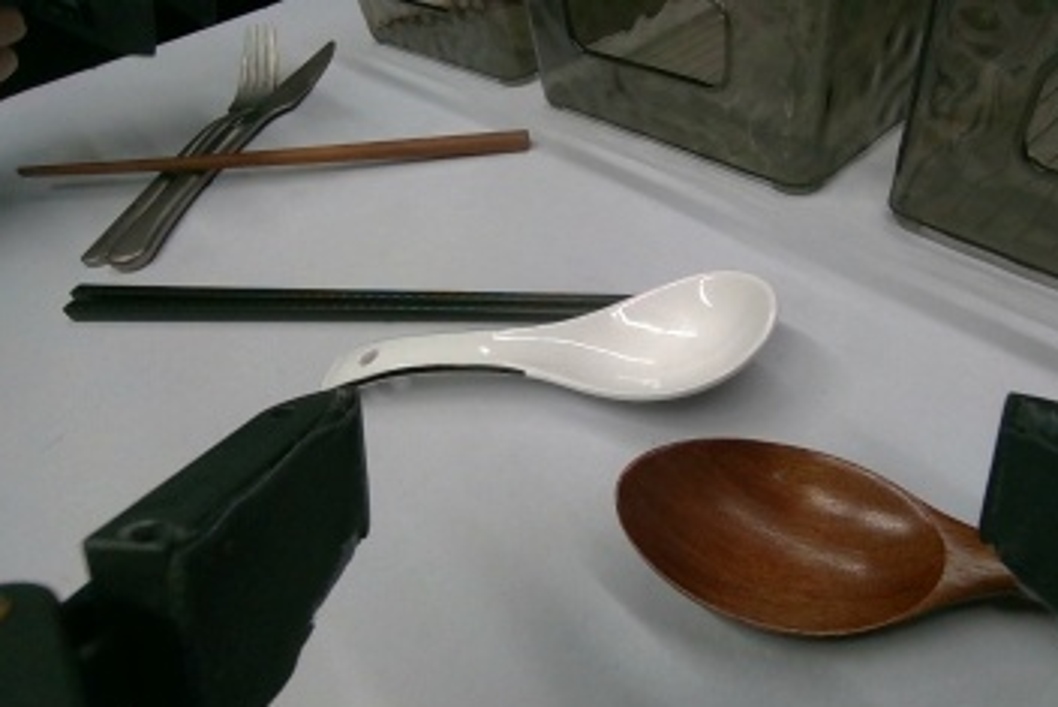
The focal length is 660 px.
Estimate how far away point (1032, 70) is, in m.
0.158
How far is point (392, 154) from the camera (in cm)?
29.0
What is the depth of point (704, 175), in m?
0.246
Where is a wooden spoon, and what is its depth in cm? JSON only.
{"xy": [782, 534], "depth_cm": 13.3}
